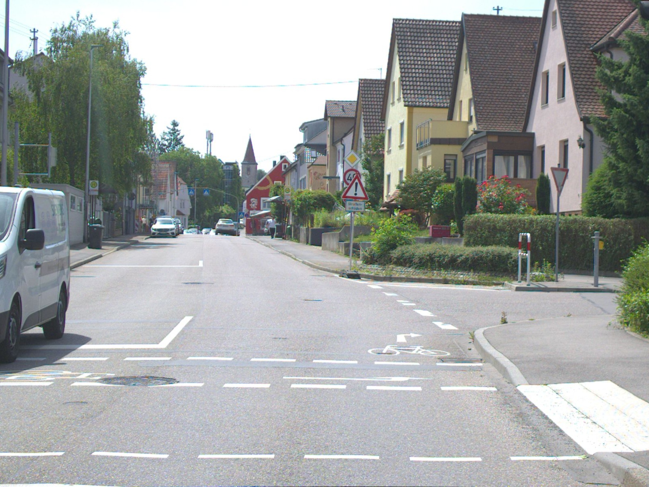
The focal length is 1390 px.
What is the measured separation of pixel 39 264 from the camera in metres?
15.8

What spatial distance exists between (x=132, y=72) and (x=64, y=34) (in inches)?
165

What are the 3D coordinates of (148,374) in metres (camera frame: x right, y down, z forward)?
(-1.86, 1.37, 14.72)

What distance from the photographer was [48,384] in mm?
13871

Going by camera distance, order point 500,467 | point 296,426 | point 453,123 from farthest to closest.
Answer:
1. point 453,123
2. point 296,426
3. point 500,467

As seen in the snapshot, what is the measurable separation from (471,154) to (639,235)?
31.2 m

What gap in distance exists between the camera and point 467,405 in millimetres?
12395

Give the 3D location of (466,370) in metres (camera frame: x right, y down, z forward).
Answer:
(1.61, 1.43, 15.80)

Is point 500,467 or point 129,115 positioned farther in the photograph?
point 129,115

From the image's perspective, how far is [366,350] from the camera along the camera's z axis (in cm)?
1784

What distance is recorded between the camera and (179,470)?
901cm

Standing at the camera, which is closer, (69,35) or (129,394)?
(129,394)

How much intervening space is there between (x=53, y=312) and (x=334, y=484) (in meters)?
8.84

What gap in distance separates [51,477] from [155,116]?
66.8 meters

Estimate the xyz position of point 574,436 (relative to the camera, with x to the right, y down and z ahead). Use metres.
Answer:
(1.87, 1.44, 10.40)

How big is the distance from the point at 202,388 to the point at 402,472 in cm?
488

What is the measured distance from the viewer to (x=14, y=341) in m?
14.9

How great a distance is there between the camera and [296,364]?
1586cm

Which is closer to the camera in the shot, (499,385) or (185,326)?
(499,385)

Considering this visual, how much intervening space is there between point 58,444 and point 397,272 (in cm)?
3005

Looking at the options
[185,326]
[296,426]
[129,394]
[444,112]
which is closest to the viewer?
[296,426]

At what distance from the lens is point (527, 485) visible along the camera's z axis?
27.8 feet

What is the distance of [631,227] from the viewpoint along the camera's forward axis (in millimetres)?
37335
